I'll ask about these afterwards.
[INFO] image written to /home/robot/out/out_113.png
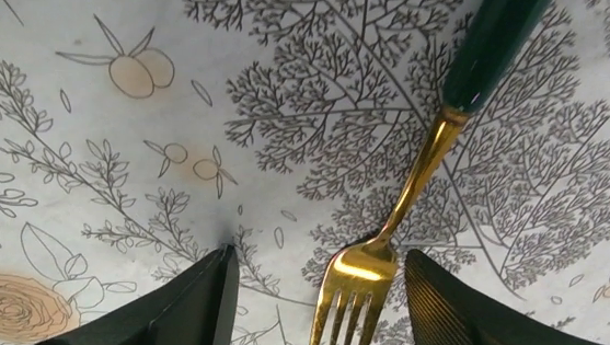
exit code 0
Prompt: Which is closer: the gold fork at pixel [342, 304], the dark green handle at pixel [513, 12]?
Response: the dark green handle

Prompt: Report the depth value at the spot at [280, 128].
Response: roughly 12.2 centimetres

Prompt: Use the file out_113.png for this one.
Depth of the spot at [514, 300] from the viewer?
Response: roughly 17.3 centimetres

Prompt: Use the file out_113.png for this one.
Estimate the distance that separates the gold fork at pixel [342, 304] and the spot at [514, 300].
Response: roughly 6.7 centimetres

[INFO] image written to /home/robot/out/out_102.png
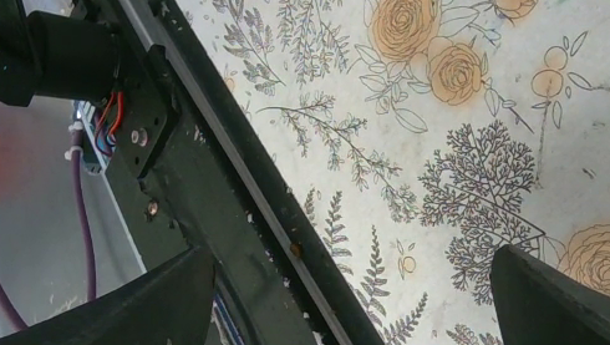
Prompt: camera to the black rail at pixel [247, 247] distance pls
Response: roughly 33.9 centimetres

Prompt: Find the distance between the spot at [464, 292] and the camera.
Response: roughly 23.0 centimetres

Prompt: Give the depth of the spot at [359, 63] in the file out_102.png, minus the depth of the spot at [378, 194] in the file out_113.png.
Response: 14.0 centimetres

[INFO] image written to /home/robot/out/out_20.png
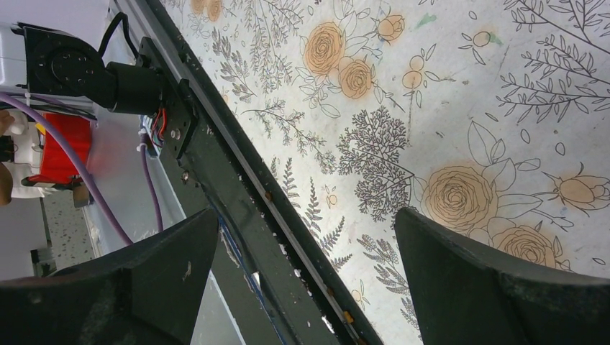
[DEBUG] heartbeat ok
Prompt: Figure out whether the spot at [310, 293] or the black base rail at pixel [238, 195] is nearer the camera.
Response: the spot at [310, 293]

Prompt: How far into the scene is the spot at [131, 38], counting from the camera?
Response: roughly 51.3 centimetres

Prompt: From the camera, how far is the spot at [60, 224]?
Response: roughly 203.3 centimetres

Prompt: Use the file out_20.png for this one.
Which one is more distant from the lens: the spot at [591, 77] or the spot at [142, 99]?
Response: the spot at [142, 99]

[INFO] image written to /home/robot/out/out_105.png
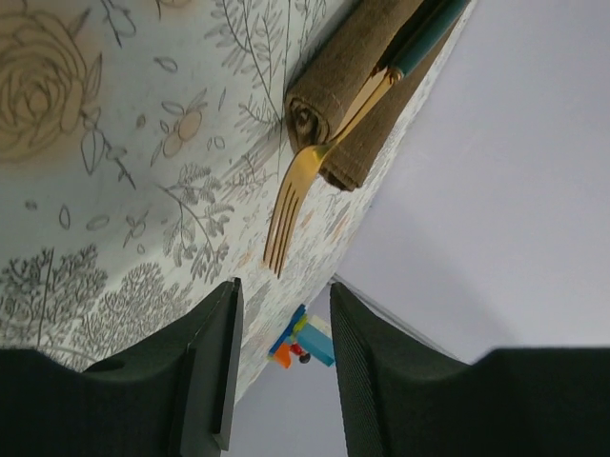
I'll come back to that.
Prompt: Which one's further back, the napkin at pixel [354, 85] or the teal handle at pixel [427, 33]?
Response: the teal handle

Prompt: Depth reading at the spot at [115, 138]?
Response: roughly 9.4 centimetres

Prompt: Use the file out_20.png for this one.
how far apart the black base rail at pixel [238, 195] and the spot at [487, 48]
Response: roughly 24.8 centimetres

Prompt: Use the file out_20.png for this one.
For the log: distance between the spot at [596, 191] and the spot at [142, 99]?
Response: roughly 43.3 centimetres

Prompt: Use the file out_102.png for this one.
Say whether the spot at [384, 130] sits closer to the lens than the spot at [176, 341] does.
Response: no

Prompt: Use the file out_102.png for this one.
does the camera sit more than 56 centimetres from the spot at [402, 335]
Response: no

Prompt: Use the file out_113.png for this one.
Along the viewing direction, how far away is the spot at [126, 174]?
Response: roughly 12.9 centimetres

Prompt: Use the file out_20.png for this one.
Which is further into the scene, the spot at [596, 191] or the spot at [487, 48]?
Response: the spot at [487, 48]

